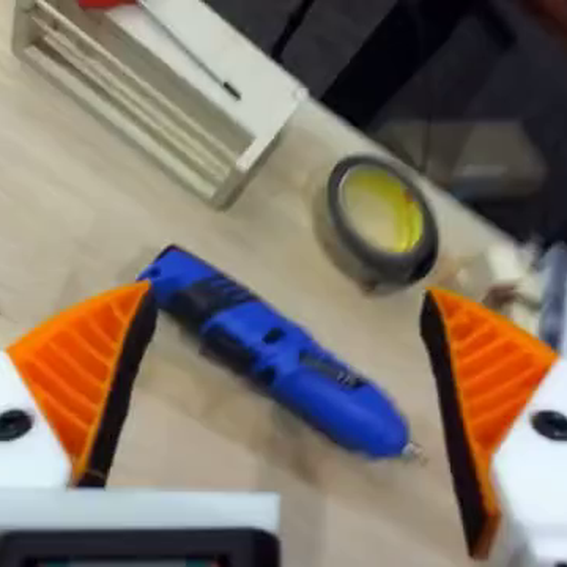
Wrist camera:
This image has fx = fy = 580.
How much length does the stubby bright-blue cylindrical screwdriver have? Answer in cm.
20.6
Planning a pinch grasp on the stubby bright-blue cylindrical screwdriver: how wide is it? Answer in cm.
4.7
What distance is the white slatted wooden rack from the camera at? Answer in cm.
40.2
